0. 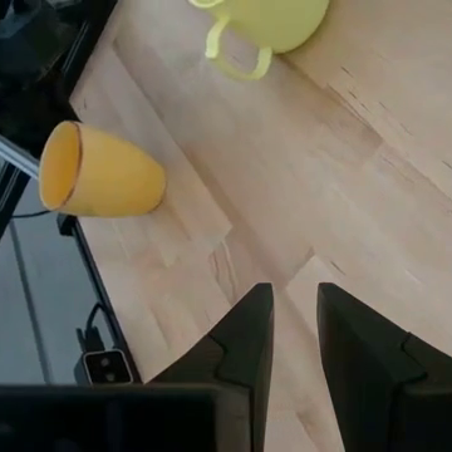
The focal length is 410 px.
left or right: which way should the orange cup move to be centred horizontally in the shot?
right
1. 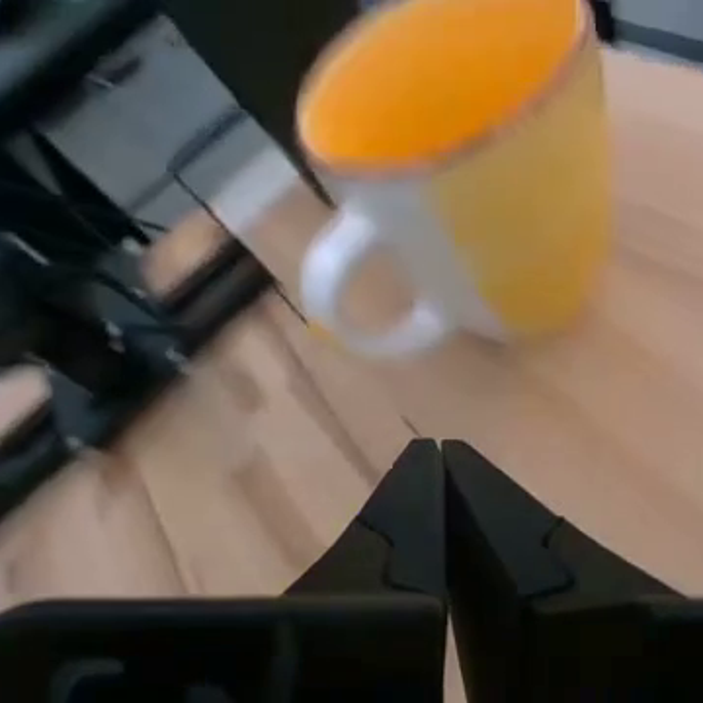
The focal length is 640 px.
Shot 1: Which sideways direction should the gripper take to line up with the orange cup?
right
